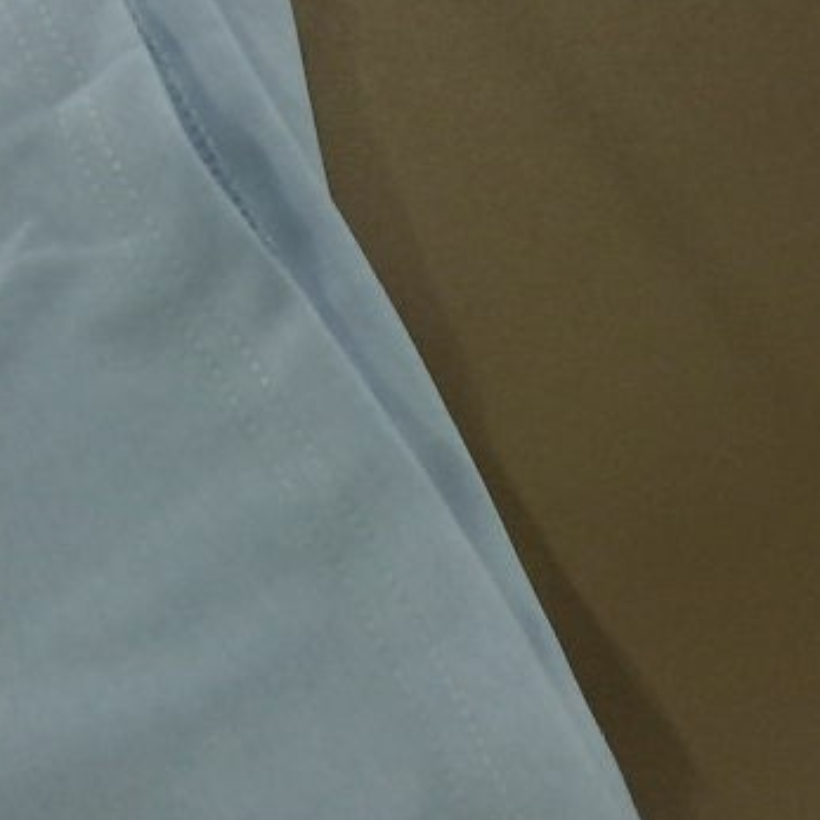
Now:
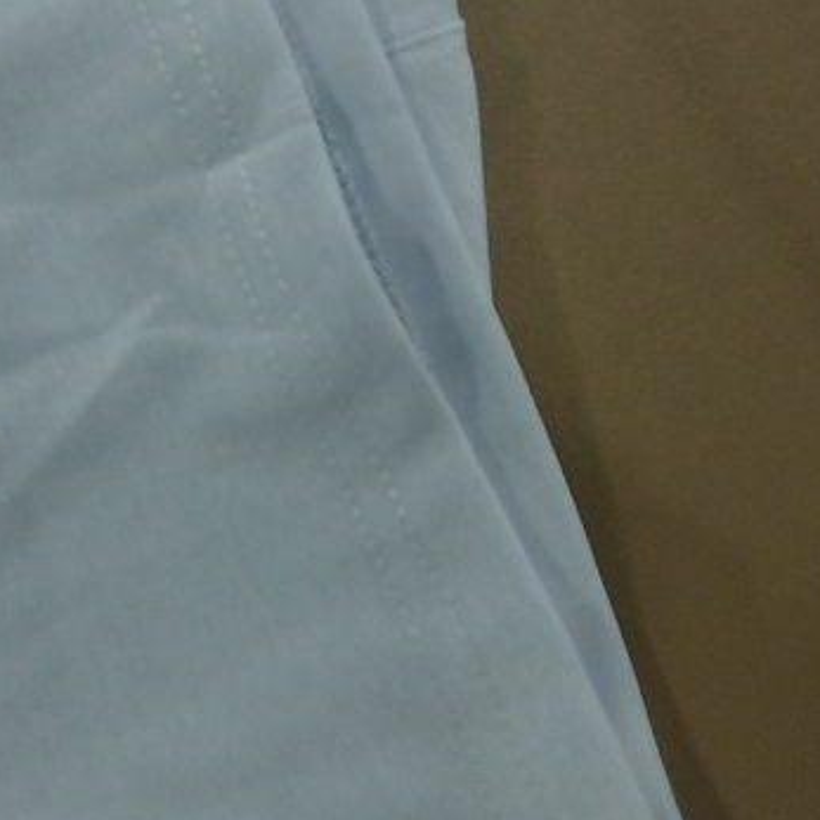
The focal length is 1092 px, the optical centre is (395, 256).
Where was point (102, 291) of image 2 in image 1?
out of view
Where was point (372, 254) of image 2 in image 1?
[212, 157]
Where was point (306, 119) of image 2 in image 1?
[139, 46]
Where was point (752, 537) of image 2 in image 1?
[583, 363]
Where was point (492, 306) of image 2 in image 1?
[326, 189]
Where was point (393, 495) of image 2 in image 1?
[257, 367]
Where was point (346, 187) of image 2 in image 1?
[182, 102]
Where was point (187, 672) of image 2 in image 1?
[93, 546]
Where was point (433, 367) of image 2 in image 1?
[279, 250]
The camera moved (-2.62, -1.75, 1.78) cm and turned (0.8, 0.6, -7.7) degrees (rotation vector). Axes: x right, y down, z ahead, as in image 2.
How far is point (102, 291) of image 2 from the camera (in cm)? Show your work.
Same point in image 1: out of view, so can't triangulate
Depth by eye: about 16.3 cm
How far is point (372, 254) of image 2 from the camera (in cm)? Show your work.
Same point in image 1: (212, 157)
Lens distortion: small
Without the rotation = (212, 157) rotated by (-0.8, -0.6, 7.7) degrees = (214, 148)
Shift in x = 214 - 372 = -158 px
Pixels from centre = 214 - 395 = -181 px
Depth = (focal length * move right - pixels from centre * move ahead) / shift = (1092 * (-2.62) - (-181) * 1.78) / (-158) = (-2861.04 - (-322.18)) / (-158) = -2538.86 / (-158) = 16.1 cm
